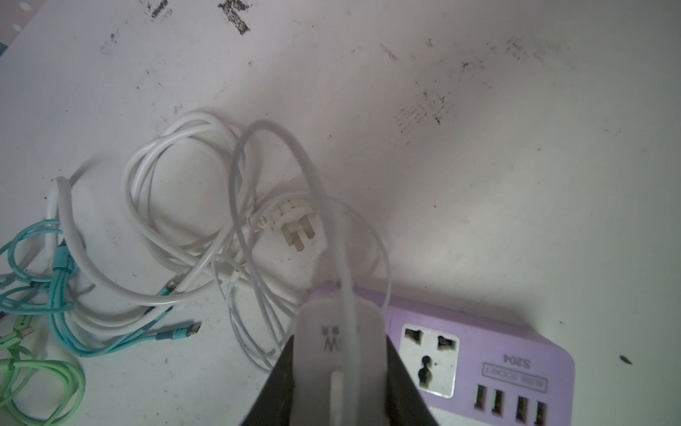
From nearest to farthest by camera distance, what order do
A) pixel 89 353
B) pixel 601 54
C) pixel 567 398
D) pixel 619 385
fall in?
pixel 567 398 → pixel 619 385 → pixel 601 54 → pixel 89 353

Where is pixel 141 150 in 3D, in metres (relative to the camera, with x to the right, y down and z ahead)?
(-0.185, -0.051, 0.223)

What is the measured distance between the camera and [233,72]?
23.0cm

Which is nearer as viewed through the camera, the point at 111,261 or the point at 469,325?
the point at 469,325

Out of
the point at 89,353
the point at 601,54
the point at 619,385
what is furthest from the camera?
the point at 89,353

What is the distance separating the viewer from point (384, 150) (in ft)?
0.642

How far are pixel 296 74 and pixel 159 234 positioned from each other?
18.1 centimetres

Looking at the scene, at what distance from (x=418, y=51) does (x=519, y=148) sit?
0.108 meters

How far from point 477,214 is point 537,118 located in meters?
0.081

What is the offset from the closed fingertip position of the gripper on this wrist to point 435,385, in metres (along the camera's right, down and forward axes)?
(0.059, 0.050, 0.051)

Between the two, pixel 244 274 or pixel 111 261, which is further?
pixel 111 261

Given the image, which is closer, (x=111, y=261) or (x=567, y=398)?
(x=567, y=398)

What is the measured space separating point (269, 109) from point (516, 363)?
0.250m

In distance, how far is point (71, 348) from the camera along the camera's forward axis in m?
0.216

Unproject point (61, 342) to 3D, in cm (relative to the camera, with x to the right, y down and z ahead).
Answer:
(-25.4, 11.4, 21.8)

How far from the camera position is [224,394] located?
7.73 inches

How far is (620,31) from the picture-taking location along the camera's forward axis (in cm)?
17.4

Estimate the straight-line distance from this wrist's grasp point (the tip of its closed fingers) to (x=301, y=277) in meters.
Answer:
0.106

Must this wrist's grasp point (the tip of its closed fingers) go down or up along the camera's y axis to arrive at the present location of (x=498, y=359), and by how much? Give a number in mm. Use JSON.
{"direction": "down", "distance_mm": 32}

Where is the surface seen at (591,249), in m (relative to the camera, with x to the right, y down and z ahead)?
(0.172, 0.026, 0.163)

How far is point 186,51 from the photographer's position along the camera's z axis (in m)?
0.243

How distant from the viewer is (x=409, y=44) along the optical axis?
0.202 metres

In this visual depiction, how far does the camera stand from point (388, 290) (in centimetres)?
18.1

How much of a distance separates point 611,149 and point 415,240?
147 mm

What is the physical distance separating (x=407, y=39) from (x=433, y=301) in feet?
0.659

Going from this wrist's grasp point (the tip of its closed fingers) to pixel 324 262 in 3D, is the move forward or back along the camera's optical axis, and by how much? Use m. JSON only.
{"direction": "forward", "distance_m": 0.100}

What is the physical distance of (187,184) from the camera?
0.225 m
